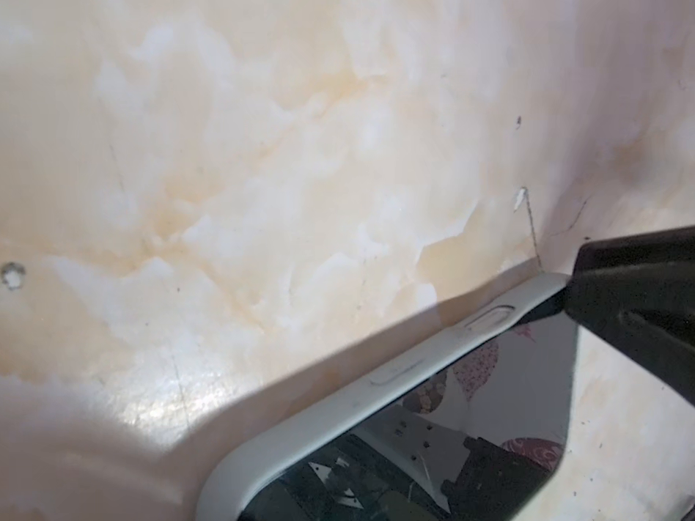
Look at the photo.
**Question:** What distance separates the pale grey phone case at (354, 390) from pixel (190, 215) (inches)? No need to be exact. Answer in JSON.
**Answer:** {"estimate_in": 2}

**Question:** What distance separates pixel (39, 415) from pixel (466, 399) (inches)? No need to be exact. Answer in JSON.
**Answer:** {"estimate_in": 4}

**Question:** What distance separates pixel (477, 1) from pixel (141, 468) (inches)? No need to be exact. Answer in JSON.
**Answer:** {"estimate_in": 5}

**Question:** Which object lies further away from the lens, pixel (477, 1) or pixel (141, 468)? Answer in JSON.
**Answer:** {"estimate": "pixel (477, 1)"}

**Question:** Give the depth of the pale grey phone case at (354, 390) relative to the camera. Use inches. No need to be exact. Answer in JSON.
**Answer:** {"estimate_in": 5}

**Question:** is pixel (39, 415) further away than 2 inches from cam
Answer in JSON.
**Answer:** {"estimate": true}

